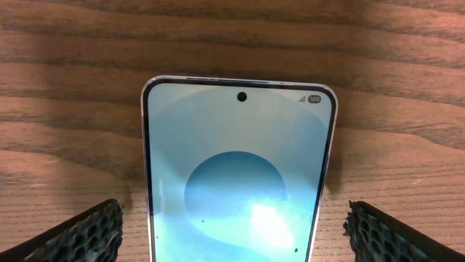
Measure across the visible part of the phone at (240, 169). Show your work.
Physical size ~ 7.1 cm
Edge pixels: (145, 169), (326, 169)
Apparent size = 326 - 145 = 181 px
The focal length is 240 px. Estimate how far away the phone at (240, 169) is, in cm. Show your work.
Distance from the camera = focal length * physical size / apparent size = 240 * 7.1 / 181 = 9.4 cm
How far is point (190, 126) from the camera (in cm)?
8.6
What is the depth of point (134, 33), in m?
0.083
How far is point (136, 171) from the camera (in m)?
0.097
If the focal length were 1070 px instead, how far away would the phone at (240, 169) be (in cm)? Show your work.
Distance from the camera = focal length * physical size / apparent size = 1070 * 7.1 / 181 = 42.0 cm
